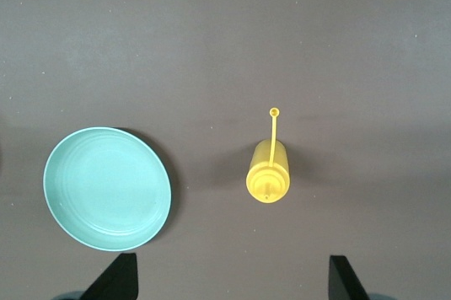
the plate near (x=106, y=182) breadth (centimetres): 19.7
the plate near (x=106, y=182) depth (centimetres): 51.1
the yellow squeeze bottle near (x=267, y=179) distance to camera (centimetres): 34.7
